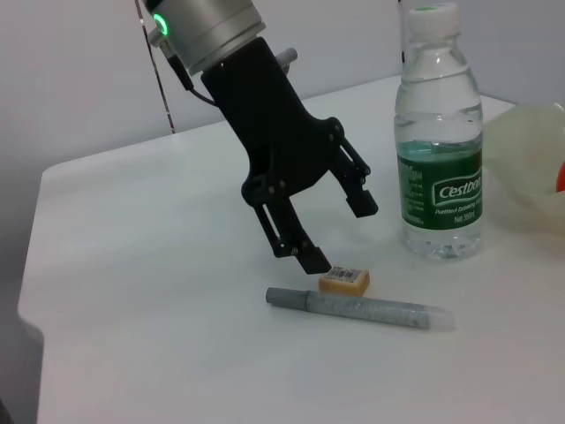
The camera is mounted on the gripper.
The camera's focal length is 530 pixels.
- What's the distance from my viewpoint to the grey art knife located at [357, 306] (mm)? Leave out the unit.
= 365
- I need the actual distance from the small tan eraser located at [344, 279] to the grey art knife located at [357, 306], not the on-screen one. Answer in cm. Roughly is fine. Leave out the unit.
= 3
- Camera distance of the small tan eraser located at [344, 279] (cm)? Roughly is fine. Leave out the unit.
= 39
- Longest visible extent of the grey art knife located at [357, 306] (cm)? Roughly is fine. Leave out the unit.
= 13
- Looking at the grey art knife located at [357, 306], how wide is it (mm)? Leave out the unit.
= 16
